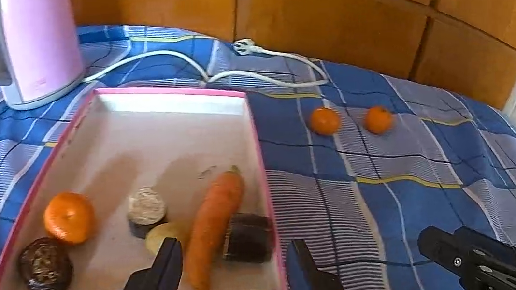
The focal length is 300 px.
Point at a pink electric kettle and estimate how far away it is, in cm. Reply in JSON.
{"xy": [35, 54], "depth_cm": 31.0}
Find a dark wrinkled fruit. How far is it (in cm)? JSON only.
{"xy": [46, 270], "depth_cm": 16.0}
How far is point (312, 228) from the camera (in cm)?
24.0
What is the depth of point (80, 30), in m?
0.476
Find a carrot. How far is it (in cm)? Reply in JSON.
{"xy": [225, 192], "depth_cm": 22.4}
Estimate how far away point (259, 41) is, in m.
0.526
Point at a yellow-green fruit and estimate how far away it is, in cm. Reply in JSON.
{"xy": [172, 228], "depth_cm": 20.1}
